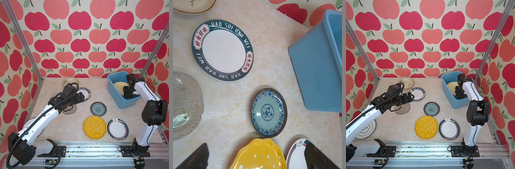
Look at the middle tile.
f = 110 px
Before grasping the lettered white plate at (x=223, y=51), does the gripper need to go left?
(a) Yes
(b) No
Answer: (a)
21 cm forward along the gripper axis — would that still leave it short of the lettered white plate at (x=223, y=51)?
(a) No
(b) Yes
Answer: (b)
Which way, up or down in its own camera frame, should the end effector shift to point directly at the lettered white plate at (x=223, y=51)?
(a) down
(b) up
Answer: (b)
